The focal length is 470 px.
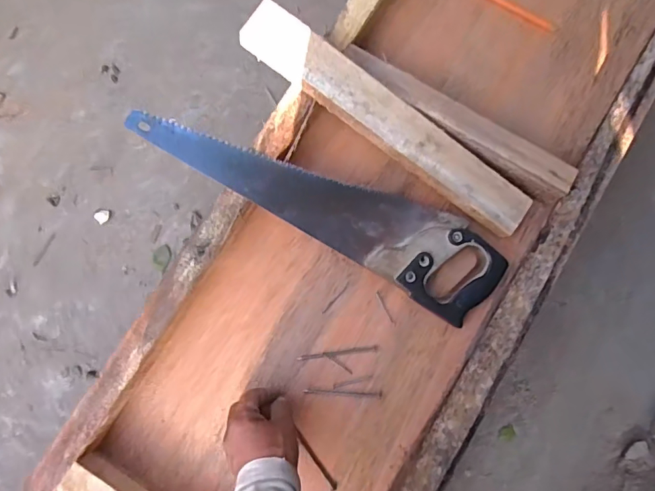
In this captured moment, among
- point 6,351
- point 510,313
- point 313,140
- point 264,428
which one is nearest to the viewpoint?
point 264,428

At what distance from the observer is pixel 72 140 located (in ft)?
3.827

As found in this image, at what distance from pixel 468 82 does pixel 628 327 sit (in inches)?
29.83

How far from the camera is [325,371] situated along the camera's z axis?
606mm

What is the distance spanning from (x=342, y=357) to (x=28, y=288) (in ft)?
2.788

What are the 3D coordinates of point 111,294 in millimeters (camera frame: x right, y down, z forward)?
(-500, 113, 1094)

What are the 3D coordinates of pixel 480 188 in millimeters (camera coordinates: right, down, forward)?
(194, -73, 600)

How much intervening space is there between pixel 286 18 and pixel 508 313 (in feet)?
1.476

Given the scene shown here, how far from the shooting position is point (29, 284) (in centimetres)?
108.4

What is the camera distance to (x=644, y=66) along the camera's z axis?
62.3 centimetres

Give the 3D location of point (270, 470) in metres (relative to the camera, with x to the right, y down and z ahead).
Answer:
(-0.057, 0.226, 0.473)

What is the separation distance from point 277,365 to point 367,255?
18.4 centimetres

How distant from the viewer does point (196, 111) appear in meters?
1.214

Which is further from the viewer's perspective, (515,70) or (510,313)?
(515,70)

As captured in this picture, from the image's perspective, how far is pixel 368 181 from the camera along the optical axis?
652 mm

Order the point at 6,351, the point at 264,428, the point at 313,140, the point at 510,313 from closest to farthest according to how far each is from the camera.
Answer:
1. the point at 264,428
2. the point at 510,313
3. the point at 313,140
4. the point at 6,351

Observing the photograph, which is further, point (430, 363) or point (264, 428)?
point (430, 363)

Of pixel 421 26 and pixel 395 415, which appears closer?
pixel 395 415

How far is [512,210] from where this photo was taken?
0.609 meters

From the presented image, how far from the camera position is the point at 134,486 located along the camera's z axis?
0.543m

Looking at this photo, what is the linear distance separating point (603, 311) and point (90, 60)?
1.387 metres

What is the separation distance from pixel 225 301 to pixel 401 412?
0.268 m

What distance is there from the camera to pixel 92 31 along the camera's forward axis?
1208 mm
